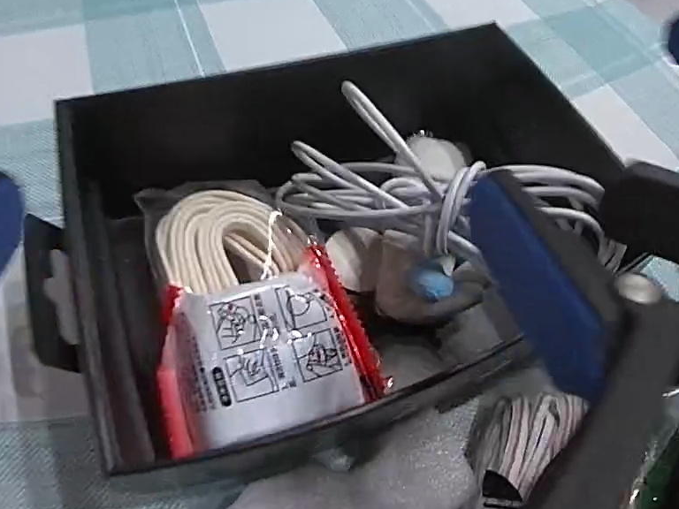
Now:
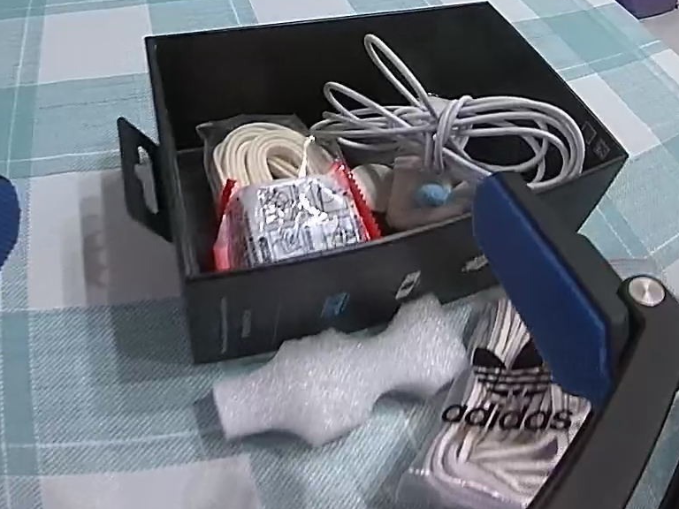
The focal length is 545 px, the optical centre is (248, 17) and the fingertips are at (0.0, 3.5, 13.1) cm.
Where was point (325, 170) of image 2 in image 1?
[297, 259]
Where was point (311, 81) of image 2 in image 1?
[276, 130]
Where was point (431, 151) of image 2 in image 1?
[431, 235]
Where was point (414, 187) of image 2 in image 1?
[409, 270]
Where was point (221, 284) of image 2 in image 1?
[157, 472]
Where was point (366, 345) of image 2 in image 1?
[352, 480]
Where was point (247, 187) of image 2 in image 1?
[194, 299]
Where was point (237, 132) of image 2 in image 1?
[184, 204]
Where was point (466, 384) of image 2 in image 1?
out of view
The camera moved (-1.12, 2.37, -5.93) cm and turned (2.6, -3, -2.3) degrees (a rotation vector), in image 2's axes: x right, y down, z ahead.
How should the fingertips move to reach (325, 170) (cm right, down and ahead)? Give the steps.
Match in image 1: (297, 259)
Lens distortion: large, but it has little effect on this depth
Without the rotation = (297, 259) rotated by (-2.6, 3, 2.3) degrees = (317, 293)
Shift in y = 293 - 170 = 123 px
Pixels from centre = 293 - 17 = 276 px
Depth = (focal length * move down - pixels from centre * move ahead) / shift = (545 * 2.37 - 276 * (-5.93)) / 123 = (1291.65 - (-1636.68)) / 123 = 2928.33 / 123 = 23.8 cm
Right of the camera ≈ 3.5 cm
Down from the camera ≈ 6.9 cm
Offset = (right, down, depth) - fingertips = (3.5, 6.9, 23.8) - (0.0, 3.5, 13.1) = (3.5, 3.4, 10.7) cm
Would the fingertips close on that exact spot? no
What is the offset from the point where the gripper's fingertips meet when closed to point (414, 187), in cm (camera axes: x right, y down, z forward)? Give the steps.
Match in image 1: (409, 270)
Lens distortion: too large to triangulate
Depth by eye ≈ 21.7 cm
Right of the camera ≈ 7.1 cm
Down from the camera ≈ 7.3 cm
Offset = (right, down, depth) - fingertips = (7.1, 7.3, 21.7) - (0.0, 3.5, 13.1) = (7.1, 3.8, 8.6) cm
Would the fingertips close on that exact spot? no
